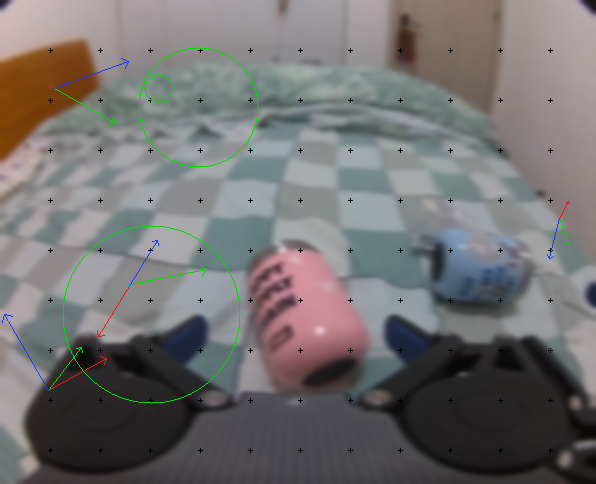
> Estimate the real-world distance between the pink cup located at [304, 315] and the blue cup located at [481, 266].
19.2 cm.
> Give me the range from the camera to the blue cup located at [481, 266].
24.1 cm.
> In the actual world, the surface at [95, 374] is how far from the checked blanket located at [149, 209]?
41.2 cm.
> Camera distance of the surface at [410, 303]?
27.8 cm.
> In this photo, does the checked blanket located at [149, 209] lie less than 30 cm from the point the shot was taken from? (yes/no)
No.
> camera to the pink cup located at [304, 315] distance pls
18.8 cm.
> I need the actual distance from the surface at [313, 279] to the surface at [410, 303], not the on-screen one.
13.3 cm.
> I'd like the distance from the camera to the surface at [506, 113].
144.5 cm.
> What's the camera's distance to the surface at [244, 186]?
45.5 cm.
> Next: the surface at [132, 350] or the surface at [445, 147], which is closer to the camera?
The surface at [132, 350].
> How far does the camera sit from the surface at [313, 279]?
21.0 cm.
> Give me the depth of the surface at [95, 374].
5.7 cm.
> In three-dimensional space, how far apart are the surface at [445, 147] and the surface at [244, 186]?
54.3 cm.
